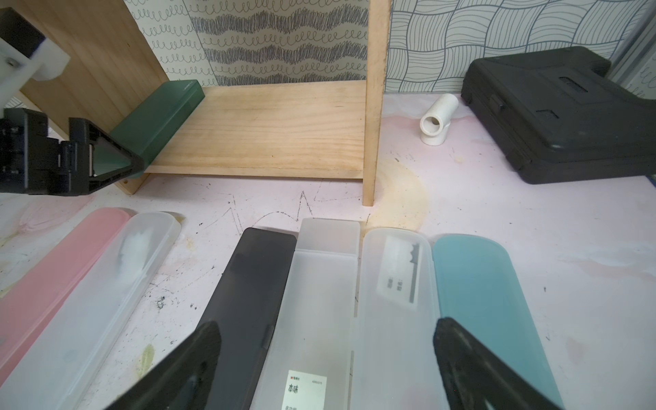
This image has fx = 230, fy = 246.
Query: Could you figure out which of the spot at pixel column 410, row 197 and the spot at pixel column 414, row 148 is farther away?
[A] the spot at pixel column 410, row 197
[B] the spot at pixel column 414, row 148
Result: [B]
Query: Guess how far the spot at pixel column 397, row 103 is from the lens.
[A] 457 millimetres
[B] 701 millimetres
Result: [A]
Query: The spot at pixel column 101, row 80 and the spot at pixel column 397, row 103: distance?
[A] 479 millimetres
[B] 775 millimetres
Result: [A]
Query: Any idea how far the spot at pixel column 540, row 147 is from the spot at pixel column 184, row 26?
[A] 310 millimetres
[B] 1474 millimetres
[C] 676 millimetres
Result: [C]
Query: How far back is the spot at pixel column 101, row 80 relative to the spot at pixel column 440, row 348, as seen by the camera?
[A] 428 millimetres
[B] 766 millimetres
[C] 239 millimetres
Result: [C]
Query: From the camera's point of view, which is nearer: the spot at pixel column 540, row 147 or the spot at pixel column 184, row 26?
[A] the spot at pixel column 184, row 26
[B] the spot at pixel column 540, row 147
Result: [B]
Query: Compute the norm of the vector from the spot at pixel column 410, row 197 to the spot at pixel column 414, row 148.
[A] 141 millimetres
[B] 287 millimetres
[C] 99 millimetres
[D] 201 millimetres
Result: [C]
